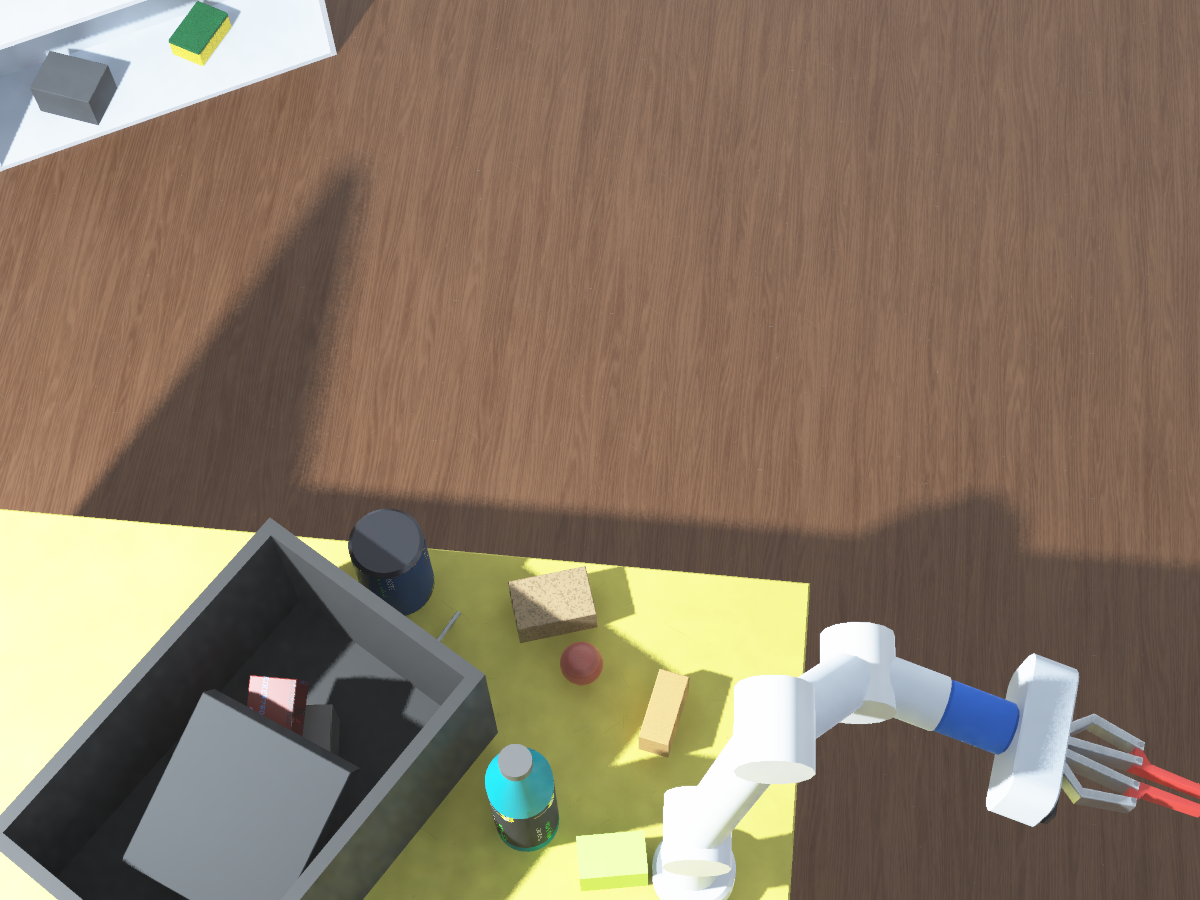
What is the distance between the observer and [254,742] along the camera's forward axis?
173.7cm

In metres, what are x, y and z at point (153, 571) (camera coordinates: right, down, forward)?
(-0.458, 0.125, 1.971)

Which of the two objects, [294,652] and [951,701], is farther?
[294,652]

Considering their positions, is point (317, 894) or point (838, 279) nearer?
point (317, 894)

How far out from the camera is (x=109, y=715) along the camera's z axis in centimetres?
172.8

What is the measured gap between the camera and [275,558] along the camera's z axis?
183.9cm

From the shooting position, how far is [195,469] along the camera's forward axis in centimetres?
278.3

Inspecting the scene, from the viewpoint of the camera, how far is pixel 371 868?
178.2 centimetres

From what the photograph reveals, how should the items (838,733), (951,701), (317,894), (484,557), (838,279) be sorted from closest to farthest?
(951,701)
(317,894)
(484,557)
(838,733)
(838,279)

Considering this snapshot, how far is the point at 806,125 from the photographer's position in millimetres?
3026

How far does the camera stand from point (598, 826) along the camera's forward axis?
184.5 cm

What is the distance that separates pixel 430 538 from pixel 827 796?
2.168ft

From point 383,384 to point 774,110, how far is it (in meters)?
0.767

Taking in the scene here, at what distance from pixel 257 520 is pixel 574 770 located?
1013 mm

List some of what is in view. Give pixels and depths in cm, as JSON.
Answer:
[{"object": "box", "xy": [553, 604], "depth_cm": 190.5}, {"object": "block", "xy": [612, 860], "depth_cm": 178.1}]

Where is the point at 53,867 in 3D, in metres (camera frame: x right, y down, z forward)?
(-0.515, 0.393, 1.812)

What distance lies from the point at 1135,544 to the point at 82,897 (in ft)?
5.081

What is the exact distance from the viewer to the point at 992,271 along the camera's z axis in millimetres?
2901
